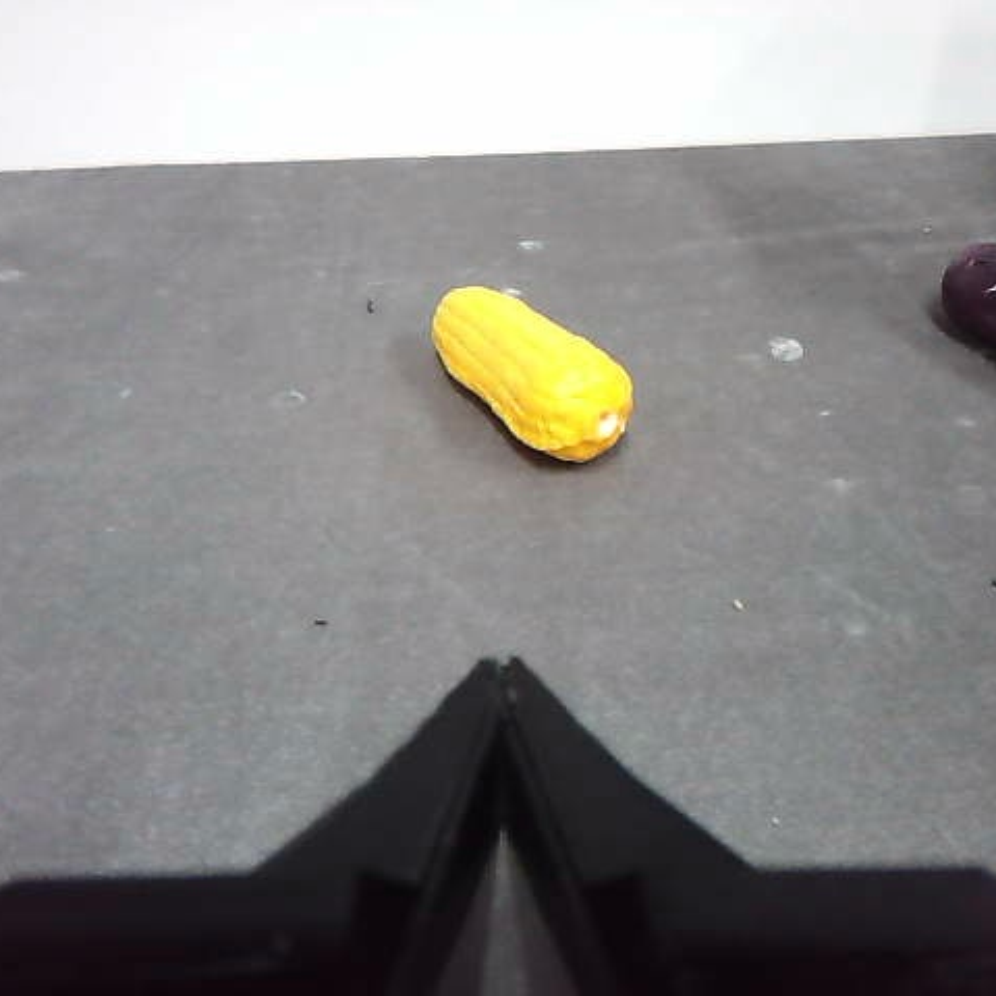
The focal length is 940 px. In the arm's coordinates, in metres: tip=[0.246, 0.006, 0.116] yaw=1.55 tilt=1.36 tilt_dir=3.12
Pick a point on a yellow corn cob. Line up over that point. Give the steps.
Yellow corn cob: pixel (530, 372)
Going straight down, the gripper lands: below the image
Error right in the image ≈ 0.010 m
Error up in the image ≈ 0.243 m
Image right, in the arm's axes = (cos(yaw), sin(yaw)) = (cos(1.55), sin(1.55)) = (0.021, 1.000)
Image up, in the arm's axes = (-sin(yaw), cos(yaw)) = (-1.000, 0.021)
Move = error right × image right + error up × image up = 0.010 × (0.021, 1.000) + 0.243 × (-1.000, 0.021) = (-0.243, 0.015) m
Target = tip + move = (0.246, 0.006) + (-0.243, 0.015) = (0.003, 0.021) m
Length of the move = √((-0.243)² + 0.015²) = 0.243 m
Lined up to begin with (within 0.02 m)? 0.243 ≥ 0.02, so no
